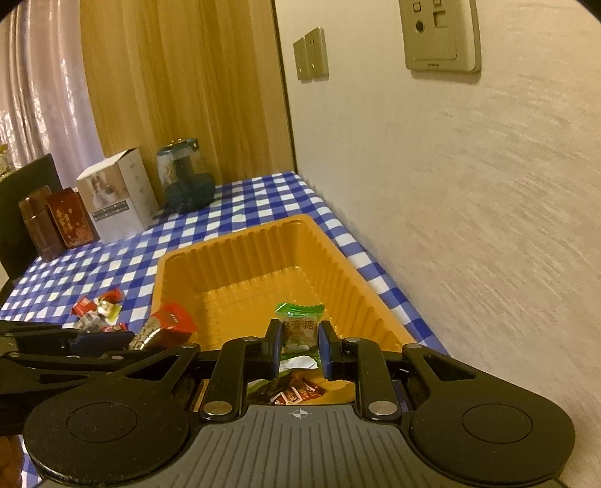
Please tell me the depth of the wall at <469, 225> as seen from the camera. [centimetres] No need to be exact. roughly 19 centimetres
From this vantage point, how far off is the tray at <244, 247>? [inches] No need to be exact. roughly 15 inches
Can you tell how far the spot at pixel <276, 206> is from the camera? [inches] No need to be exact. roughly 23 inches
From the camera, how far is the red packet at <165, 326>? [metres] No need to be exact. roughly 0.17 metres
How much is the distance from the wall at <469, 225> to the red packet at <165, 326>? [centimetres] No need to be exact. roughly 23 centimetres
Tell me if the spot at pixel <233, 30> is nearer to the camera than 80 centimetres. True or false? true
